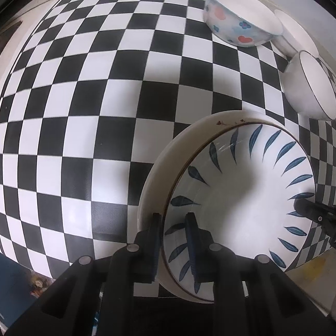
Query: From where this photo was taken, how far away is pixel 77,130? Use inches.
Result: 6 inches
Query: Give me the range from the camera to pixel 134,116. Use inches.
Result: 7 inches
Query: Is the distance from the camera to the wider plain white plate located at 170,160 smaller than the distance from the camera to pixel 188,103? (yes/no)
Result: yes
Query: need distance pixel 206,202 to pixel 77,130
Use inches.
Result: 6 inches
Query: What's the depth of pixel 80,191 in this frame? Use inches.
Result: 6 inches
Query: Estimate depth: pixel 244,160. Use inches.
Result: 6 inches
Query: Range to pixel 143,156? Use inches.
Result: 7 inches
